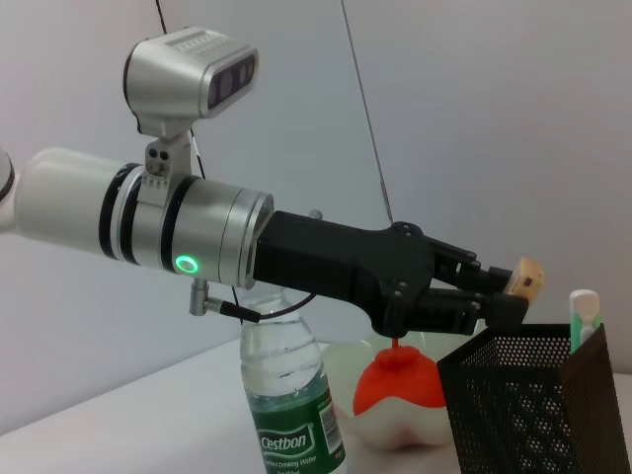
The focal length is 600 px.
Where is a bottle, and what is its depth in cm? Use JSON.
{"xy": [286, 385], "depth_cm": 41.4}
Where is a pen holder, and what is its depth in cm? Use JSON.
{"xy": [534, 407], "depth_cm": 31.2}
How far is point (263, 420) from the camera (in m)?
0.420
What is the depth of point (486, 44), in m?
0.542
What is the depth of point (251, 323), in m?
0.428
